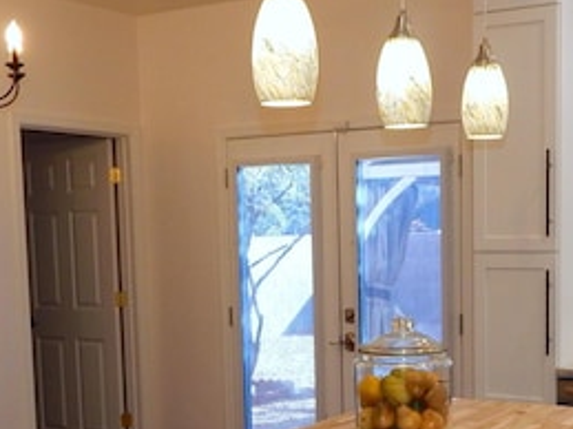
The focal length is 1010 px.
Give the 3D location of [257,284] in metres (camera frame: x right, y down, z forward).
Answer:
(-0.15, 0.39, 5.58)

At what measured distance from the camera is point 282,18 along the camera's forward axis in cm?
193

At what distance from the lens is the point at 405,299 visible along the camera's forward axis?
197 inches

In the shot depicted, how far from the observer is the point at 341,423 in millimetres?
2864

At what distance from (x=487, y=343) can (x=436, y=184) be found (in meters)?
1.00

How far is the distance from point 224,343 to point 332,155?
125 cm

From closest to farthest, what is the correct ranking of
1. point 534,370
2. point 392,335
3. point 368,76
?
point 392,335
point 534,370
point 368,76

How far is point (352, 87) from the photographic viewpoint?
520 cm

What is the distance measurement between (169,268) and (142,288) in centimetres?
19

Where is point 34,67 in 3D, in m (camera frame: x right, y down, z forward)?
(-1.27, -0.73, 5.37)

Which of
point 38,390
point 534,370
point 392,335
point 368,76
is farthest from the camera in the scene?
point 38,390

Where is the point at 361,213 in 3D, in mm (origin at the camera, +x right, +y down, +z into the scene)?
(386, -2, 5161)

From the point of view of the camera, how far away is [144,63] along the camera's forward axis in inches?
236

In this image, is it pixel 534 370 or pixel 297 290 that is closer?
pixel 534 370

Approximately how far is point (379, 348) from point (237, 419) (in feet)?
11.0

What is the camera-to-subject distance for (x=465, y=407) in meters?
3.03

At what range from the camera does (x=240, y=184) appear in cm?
565

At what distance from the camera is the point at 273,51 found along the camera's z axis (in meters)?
1.94

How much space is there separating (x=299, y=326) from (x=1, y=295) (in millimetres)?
1523

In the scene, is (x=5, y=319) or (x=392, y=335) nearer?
(x=392, y=335)

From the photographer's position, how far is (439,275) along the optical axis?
4.88 m

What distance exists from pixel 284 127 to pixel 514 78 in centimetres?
162
